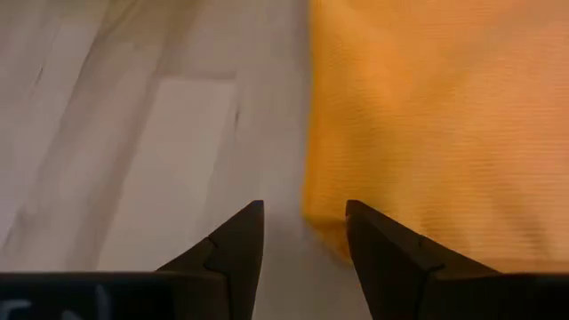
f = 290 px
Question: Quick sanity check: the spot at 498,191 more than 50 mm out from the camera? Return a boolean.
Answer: true

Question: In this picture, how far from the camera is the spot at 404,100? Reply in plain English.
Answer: The distance between the lens and the spot at 404,100 is 119 mm.

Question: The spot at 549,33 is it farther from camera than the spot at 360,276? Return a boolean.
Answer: true

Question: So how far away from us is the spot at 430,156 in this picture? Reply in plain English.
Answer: Seen from the camera, the spot at 430,156 lies at a depth of 111 mm.

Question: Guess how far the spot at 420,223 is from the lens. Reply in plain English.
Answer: The spot at 420,223 is at a depth of 103 mm.

